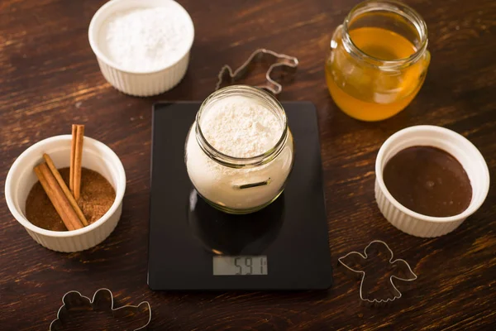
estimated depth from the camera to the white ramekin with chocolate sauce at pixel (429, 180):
82cm
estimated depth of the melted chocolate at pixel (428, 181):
82cm
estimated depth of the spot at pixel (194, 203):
81cm
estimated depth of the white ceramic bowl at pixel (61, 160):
81cm
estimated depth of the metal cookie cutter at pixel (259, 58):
89cm
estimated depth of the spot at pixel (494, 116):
88cm
